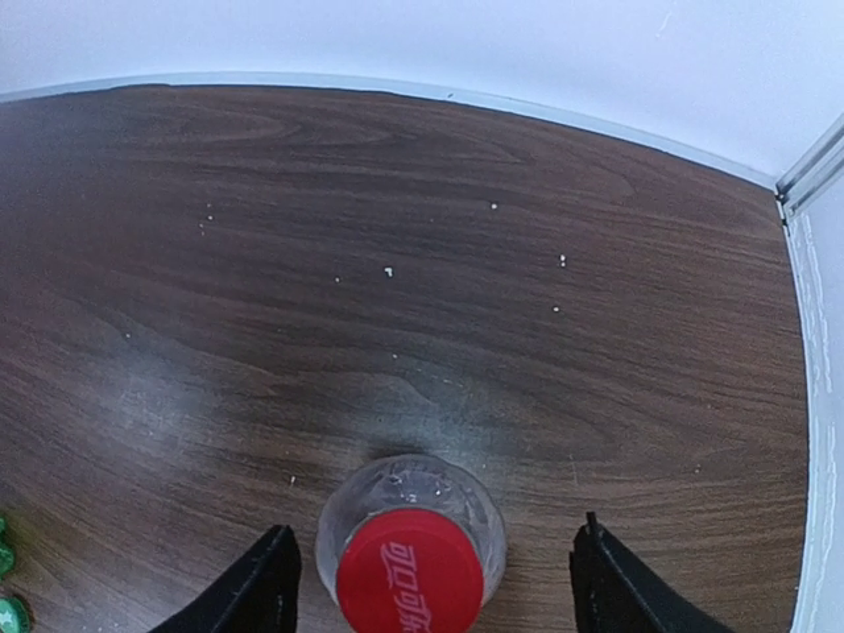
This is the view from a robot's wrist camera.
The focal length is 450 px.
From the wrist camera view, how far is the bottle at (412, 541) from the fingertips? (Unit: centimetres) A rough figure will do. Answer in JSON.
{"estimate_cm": 2}

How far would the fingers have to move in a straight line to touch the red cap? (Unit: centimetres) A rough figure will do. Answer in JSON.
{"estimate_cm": 2}

